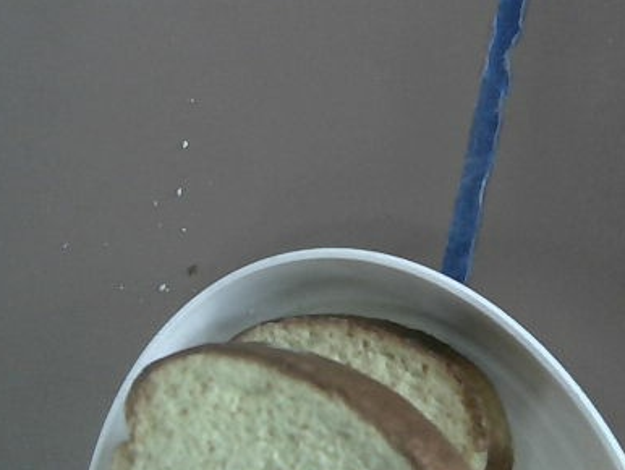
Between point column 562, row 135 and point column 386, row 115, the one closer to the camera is point column 562, row 135.
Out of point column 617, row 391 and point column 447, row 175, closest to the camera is point column 617, row 391.
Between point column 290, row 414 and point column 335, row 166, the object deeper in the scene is point column 335, row 166.
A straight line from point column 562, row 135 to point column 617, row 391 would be 7 cm long.
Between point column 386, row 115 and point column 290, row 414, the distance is 12 cm.
